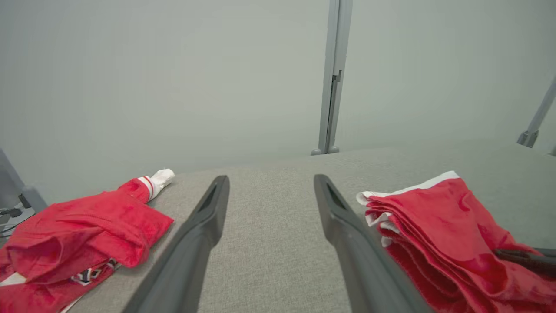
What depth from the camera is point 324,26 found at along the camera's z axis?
1.967ft

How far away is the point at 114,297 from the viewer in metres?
0.207

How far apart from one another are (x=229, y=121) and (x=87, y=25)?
1.352 ft

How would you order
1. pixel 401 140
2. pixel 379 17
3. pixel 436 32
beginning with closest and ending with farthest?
pixel 379 17 < pixel 436 32 < pixel 401 140

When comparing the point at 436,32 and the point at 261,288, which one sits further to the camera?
the point at 436,32

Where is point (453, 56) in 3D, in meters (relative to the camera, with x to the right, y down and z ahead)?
(0.613, -0.383, 0.714)

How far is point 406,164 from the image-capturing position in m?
0.413

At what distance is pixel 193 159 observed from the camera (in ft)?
2.322

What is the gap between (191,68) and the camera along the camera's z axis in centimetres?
58.2

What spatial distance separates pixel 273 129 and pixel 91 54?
1.729ft

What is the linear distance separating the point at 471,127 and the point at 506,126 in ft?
0.712

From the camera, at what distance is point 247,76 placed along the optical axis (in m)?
0.621

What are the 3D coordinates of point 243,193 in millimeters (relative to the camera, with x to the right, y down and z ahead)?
(-56, 45, 348)

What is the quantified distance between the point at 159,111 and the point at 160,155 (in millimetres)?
143

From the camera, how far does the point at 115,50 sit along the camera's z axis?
1.716ft

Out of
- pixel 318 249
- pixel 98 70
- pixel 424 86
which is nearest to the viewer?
pixel 318 249

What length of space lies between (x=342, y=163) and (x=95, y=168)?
738 millimetres

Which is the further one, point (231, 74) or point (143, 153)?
point (143, 153)

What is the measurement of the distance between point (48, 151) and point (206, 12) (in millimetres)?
611

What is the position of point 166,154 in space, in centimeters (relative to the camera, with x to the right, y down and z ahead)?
(-35.8, -3.6, 68.1)

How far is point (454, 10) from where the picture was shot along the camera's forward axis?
63.6cm

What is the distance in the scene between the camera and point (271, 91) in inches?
25.80

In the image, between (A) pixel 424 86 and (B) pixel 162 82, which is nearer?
(B) pixel 162 82
